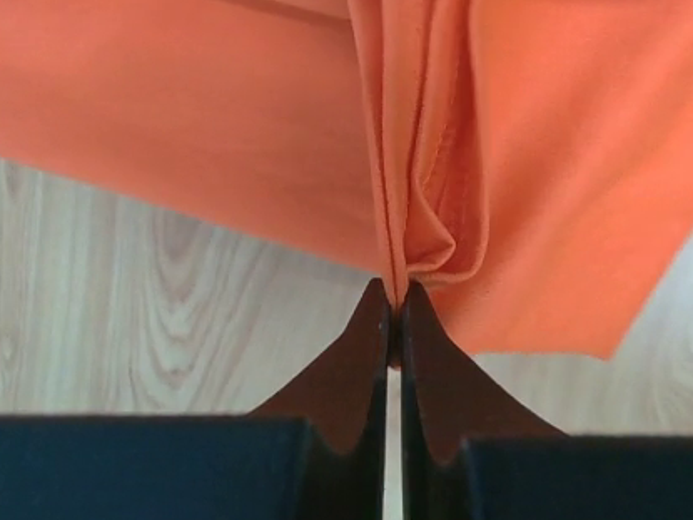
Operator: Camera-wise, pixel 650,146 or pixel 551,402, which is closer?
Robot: pixel 650,146
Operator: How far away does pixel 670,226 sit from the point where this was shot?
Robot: approx. 19.1 cm
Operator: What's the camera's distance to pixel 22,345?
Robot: approx. 28.0 cm
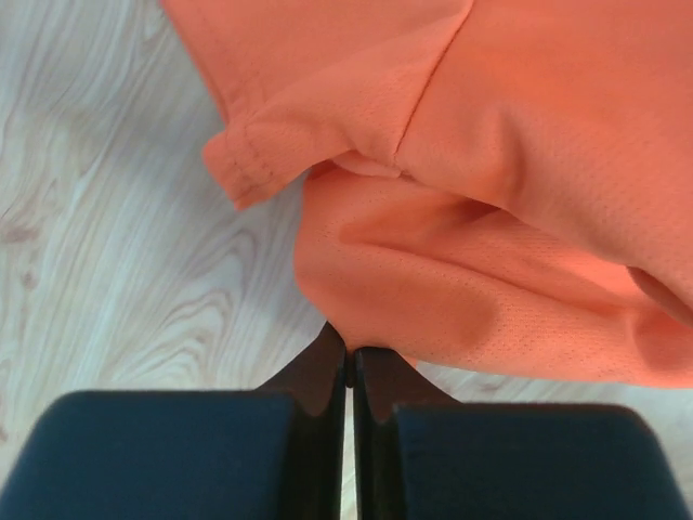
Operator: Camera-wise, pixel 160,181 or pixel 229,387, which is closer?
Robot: pixel 160,181
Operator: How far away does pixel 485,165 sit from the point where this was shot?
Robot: approx. 8.9 cm
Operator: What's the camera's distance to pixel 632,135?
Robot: approx. 8.1 cm
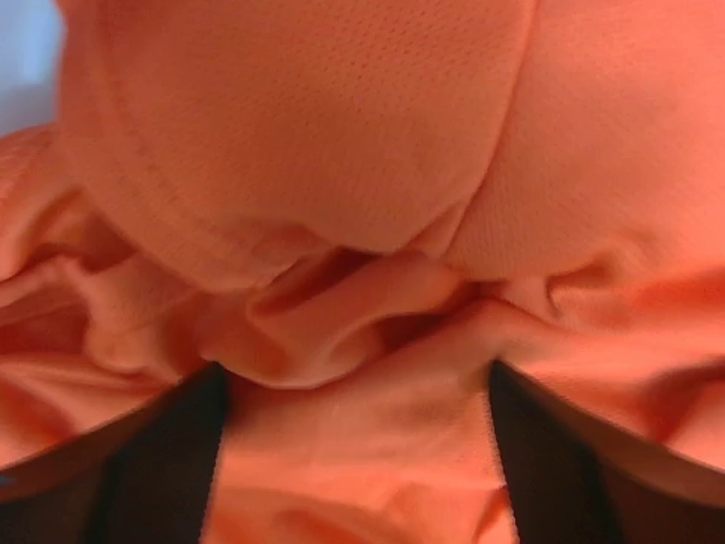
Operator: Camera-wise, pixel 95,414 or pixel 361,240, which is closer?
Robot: pixel 361,240
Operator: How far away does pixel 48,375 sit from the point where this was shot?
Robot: approx. 13.2 cm
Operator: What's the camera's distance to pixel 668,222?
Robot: approx. 10.9 cm
